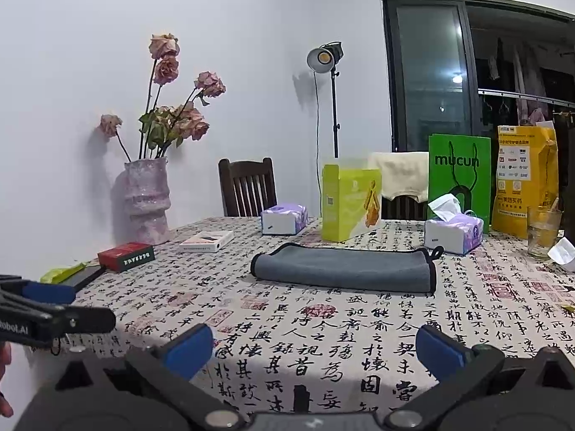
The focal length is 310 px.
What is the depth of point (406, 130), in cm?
217.8
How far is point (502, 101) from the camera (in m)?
2.50
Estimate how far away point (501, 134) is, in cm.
69.9
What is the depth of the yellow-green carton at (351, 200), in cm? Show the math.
True size ≈ 18.8 cm
Edge pixels: (351, 161), (351, 237)
Size in the image = 237 - 161 = 76 px
Distance = focal length · true size / size in the image = 310 · 18.8 / 76 = 76.7 cm
